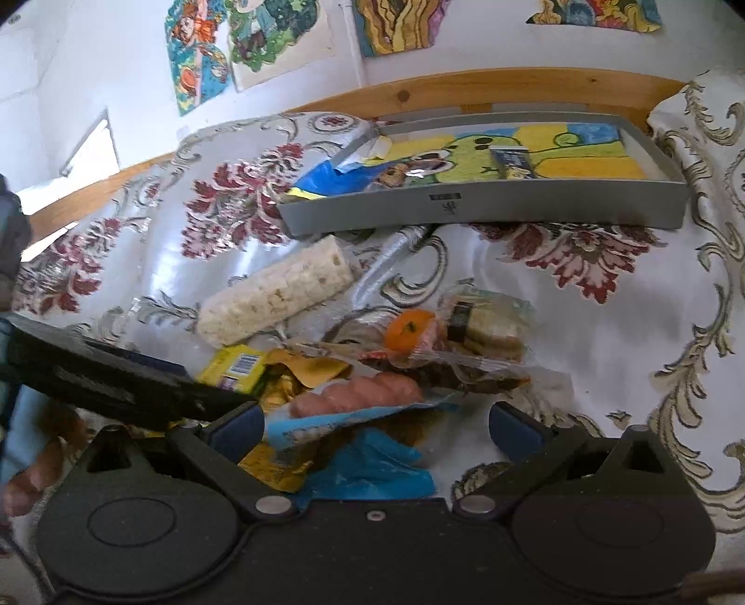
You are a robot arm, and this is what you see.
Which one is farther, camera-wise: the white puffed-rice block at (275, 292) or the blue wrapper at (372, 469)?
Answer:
white puffed-rice block
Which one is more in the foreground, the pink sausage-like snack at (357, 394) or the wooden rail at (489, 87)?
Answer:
pink sausage-like snack
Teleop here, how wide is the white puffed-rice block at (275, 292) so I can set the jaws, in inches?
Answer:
1.7
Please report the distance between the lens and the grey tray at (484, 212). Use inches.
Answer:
9.2
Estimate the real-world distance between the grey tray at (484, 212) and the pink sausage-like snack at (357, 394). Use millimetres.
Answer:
160
